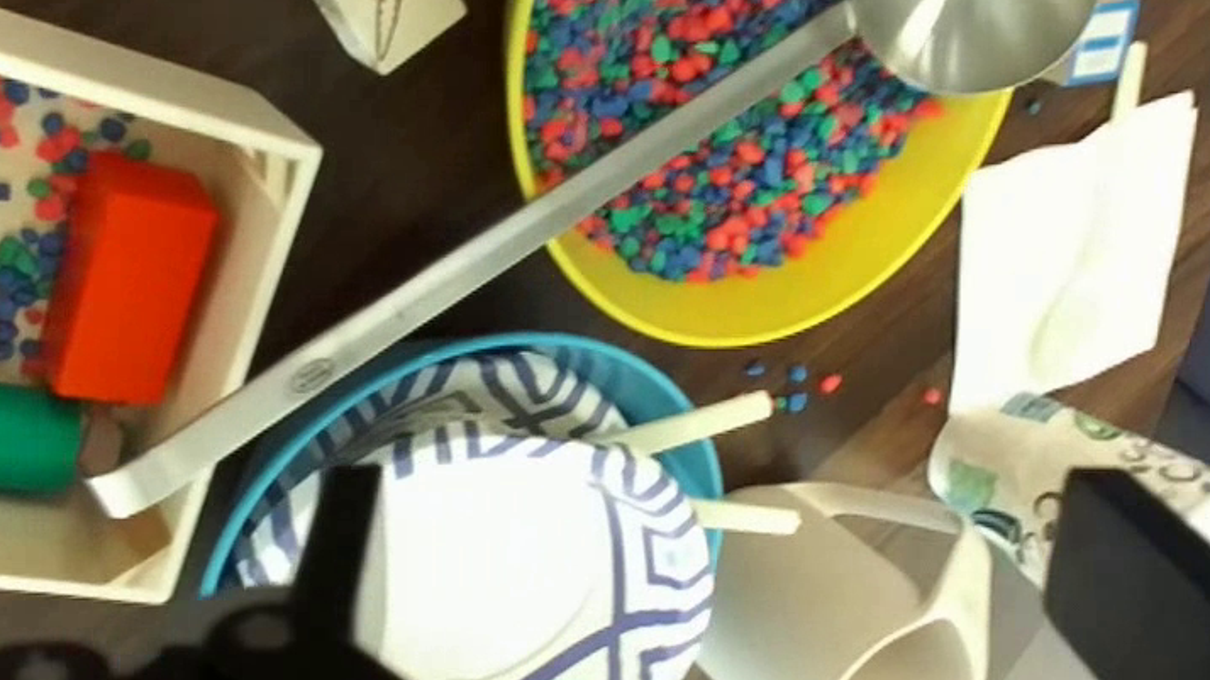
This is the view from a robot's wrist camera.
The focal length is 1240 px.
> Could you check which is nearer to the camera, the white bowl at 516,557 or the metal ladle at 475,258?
the metal ladle
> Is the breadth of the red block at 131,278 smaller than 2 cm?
no
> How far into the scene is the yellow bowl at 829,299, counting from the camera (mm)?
392 mm
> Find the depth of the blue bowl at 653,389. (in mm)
378 mm
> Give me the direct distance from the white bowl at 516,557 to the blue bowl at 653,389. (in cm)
7.5 cm
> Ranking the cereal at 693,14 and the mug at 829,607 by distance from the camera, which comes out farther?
the mug
